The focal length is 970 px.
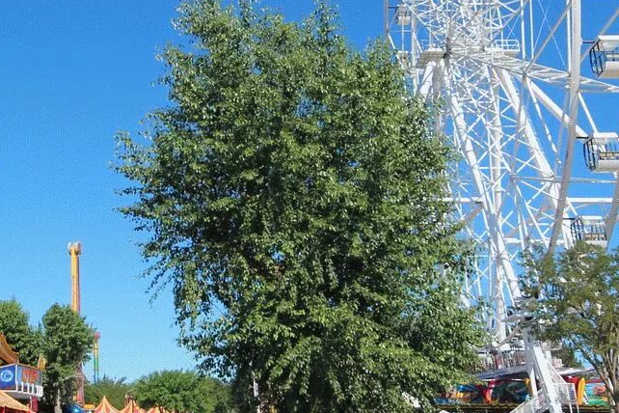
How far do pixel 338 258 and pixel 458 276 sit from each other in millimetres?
2932

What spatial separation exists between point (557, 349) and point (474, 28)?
45.1 ft

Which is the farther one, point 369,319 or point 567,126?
point 567,126

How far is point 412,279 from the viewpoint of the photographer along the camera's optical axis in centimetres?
1831

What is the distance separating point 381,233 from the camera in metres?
17.8

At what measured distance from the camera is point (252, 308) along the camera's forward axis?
686 inches

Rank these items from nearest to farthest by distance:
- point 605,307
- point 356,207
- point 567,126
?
point 356,207
point 567,126
point 605,307

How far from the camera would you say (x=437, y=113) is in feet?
95.6

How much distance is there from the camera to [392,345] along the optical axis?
17536 millimetres

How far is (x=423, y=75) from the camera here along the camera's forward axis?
33.3 m

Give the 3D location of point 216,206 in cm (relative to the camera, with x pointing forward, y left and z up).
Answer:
(1729, 167, 1)

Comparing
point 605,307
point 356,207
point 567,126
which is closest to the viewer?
point 356,207

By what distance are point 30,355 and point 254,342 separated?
47.2 meters

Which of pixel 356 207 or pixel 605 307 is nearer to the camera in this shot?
pixel 356 207

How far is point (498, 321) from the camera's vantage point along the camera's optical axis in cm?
3925

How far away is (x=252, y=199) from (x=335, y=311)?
8.36 ft

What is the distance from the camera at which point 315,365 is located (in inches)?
688

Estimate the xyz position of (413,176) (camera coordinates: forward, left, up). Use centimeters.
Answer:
(1937, -201, 60)

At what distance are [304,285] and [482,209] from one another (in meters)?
18.3

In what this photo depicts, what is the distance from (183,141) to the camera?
58.4ft

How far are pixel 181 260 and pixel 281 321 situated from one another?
7.67 feet

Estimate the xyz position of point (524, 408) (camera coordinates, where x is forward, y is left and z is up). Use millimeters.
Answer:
(42972, -9116, -8649)

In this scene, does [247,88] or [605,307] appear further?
[605,307]
